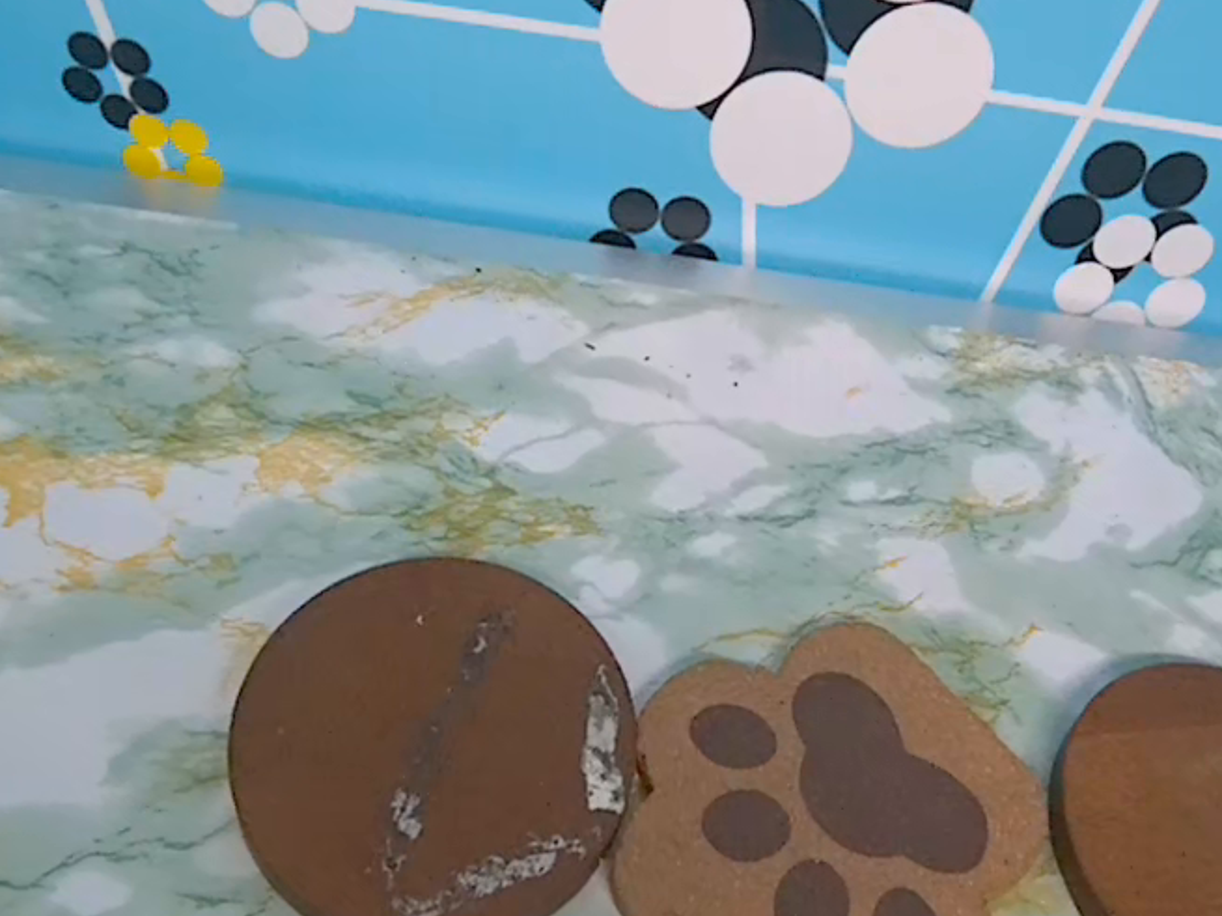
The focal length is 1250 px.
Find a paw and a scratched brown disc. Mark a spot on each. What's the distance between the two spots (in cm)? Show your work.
Paw: pixel (838, 819), depth ~ 35.9 cm
Scratched brown disc: pixel (428, 756), depth ~ 34.9 cm
Gap across the image ~ 11.7 cm
Depth gap = 35.9 - 34.9 = 1.0 cm
Distance = sqrt(gap across the image**2 + depth gap**2) = sqrt(11.7**2 + 1.0**2) = 11.7 cm
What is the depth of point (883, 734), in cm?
37.8
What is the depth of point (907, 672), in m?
0.394
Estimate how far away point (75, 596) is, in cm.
37.7
